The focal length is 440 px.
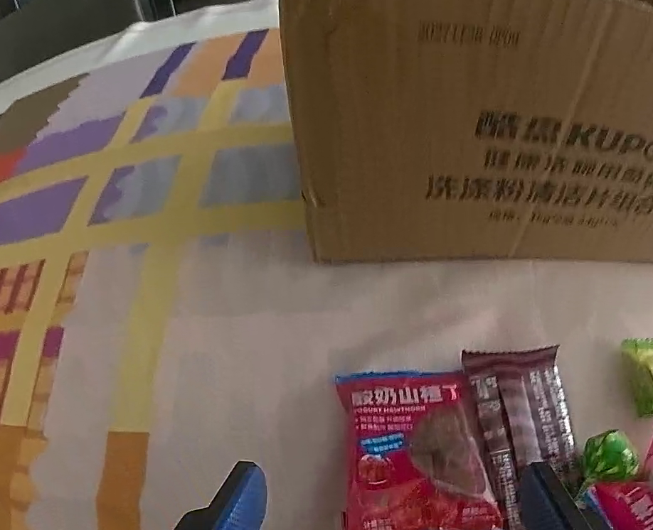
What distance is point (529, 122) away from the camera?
0.15 meters

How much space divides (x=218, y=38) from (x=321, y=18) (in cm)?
42.1

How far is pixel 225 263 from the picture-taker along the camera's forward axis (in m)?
0.23

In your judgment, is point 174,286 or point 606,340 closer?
point 606,340

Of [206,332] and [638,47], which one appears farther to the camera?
[206,332]

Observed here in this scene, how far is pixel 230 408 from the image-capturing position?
0.604 feet

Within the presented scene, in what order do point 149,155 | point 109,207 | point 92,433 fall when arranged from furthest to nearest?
1. point 149,155
2. point 109,207
3. point 92,433

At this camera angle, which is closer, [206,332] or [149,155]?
[206,332]

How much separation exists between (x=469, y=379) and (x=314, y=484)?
0.08 meters

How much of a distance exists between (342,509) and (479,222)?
5.50 inches

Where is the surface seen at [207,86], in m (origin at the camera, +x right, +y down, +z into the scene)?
(-0.114, -0.170, 0.377)

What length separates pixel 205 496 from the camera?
0.16 m

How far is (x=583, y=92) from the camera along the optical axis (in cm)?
13.1

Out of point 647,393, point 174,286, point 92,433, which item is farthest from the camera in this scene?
point 174,286

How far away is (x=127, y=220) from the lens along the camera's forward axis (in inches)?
10.63

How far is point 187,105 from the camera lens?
1.173ft

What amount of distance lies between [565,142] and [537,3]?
0.06 metres

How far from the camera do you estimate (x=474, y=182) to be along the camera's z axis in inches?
6.86

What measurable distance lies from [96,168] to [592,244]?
1.159 ft

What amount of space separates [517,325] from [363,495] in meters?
0.11

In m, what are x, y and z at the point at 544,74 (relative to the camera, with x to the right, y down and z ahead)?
(0.071, -0.070, 0.129)

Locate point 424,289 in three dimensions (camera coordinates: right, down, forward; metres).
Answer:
(0.048, 0.012, 0.212)

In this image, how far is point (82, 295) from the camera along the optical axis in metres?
0.24
